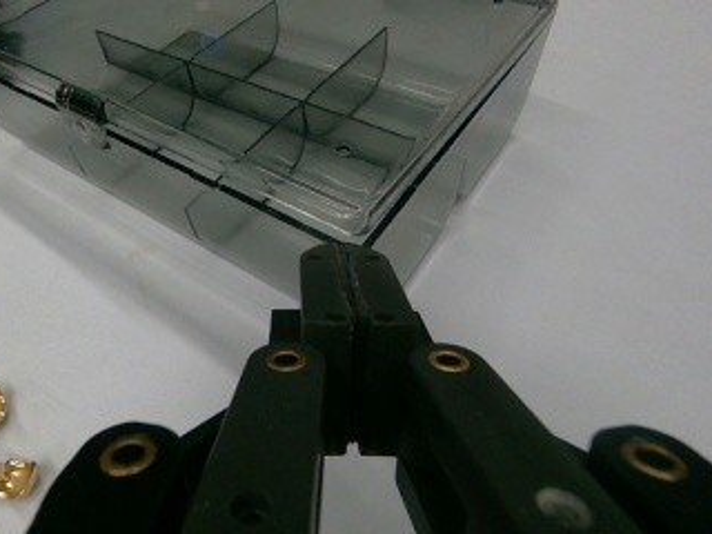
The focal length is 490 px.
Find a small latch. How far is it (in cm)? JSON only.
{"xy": [78, 105], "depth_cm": 14.0}
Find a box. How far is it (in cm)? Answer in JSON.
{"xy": [292, 123], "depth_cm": 17.6}
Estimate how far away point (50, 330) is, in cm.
15.7
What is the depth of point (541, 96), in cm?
20.5
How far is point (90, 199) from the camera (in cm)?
19.2
